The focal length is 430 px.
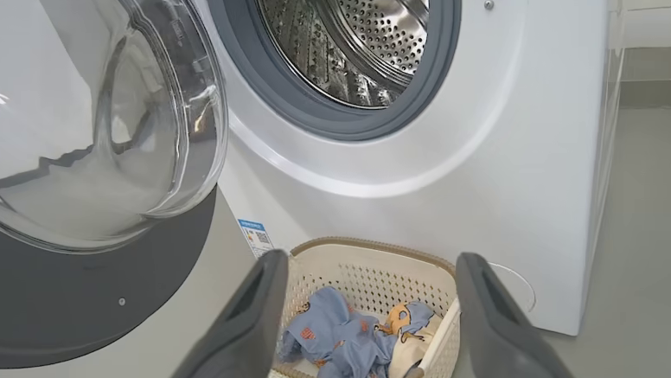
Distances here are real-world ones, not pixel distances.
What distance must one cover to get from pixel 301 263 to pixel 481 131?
335 mm

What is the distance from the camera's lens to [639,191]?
28.80 inches

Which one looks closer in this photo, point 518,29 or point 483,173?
point 518,29

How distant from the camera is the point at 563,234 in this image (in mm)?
443

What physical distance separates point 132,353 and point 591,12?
794 mm

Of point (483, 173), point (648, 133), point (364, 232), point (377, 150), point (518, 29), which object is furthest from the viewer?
point (648, 133)

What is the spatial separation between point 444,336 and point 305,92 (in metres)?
0.353

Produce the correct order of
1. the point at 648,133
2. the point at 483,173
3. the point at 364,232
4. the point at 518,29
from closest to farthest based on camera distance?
1. the point at 518,29
2. the point at 483,173
3. the point at 364,232
4. the point at 648,133

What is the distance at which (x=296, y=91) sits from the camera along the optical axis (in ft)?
1.906

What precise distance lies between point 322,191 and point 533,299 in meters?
0.308

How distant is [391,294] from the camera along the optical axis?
2.057 feet

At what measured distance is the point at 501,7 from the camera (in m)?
0.367

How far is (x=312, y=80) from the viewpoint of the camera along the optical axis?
0.596 metres

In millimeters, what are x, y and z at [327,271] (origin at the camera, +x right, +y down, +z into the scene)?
(-13, 126, 661)

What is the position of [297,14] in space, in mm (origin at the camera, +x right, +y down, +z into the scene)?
(-53, -242, 598)

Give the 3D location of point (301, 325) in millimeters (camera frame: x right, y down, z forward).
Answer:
(-48, 190, 600)

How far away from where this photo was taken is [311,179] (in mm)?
620

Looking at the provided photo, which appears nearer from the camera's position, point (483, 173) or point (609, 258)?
point (483, 173)

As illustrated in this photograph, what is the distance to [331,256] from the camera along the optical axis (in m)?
0.652

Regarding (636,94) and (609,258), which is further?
(636,94)

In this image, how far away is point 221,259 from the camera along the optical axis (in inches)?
35.37

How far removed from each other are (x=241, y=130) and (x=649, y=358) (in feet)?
1.988

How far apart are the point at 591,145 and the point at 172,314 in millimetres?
718
